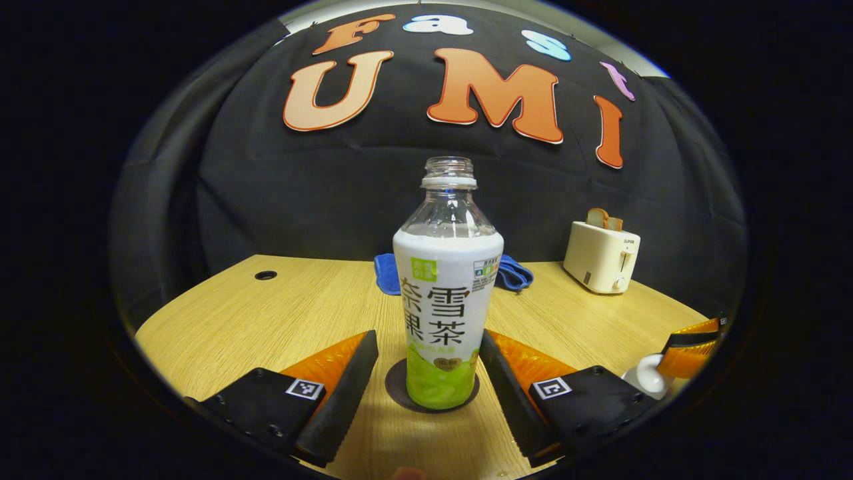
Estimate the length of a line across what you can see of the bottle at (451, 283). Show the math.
True size ≈ 4.7 cm
Edge pixels: (399, 283), (494, 283)
Size in the image = 494 - 399 = 95 px
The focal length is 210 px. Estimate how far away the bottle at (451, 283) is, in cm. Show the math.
Distance from the camera = focal length * true size / size in the image = 210 * 4.7 / 95 = 10.4 cm
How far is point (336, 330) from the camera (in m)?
0.240
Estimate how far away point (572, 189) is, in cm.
48.7
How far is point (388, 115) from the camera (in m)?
0.394
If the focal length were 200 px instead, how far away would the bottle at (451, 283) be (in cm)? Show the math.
Distance from the camera = focal length * true size / size in the image = 200 * 4.7 / 95 = 9.9 cm
